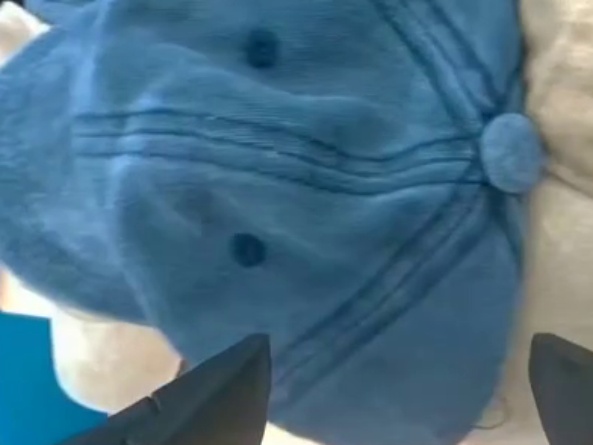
Question: If I poke the top button at (510,147) on its right side, will it slide toward the centre of the photo?
Answer: yes

Question: An arm moving in from the image's left side grabs the first object it reaches horizontally. Which is it, the top button at (510,147) or the blue hat?
Answer: the blue hat

